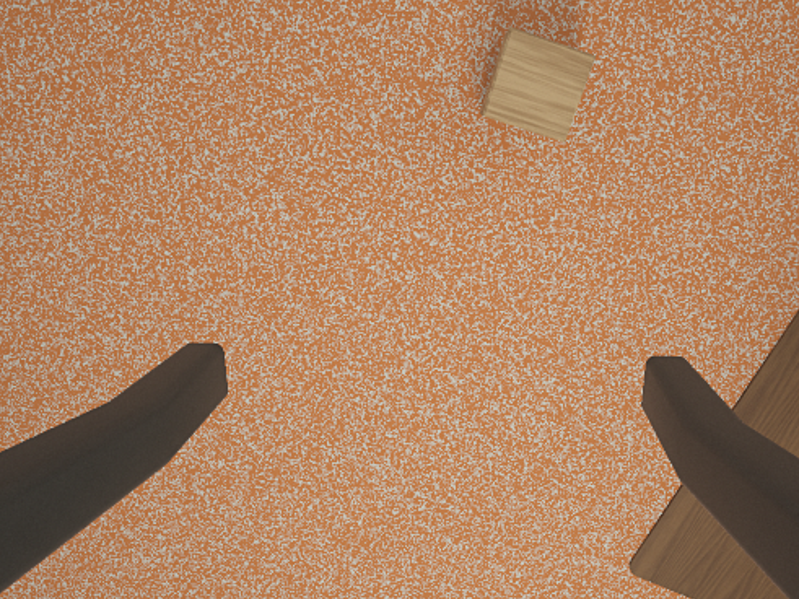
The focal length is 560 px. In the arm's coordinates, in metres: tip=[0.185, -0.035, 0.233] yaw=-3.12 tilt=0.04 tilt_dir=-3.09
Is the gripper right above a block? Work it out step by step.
Block: pixel (536, 83)
Spot straight below the gripper: (450, 210)
Offset right in the image ≈ 0.037 m
Offset up in the image ≈ 0.065 m
Image right, in the arm's axes = (cos(yaw), sin(yaw)) = (cos(-3.12), sin(-3.12)) = (-1.000, -0.022)
Image up, in the arm's axes = (-sin(yaw), cos(yaw)) = (0.022, -1.000)
Move = offset right · image right + offset up · image up = 0.037 · (-1.000, -0.022) + 0.065 · (0.022, -1.000) = (-0.036, -0.066) m
Target = tip + move = (0.185, -0.035) + (-0.036, -0.066) = (0.149, -0.101) m
Distance to move = √((-0.036)² + (-0.066)²) = 0.075 m
Lined up (within 0.02 m)? 0.075 ≥ 0.02, so no
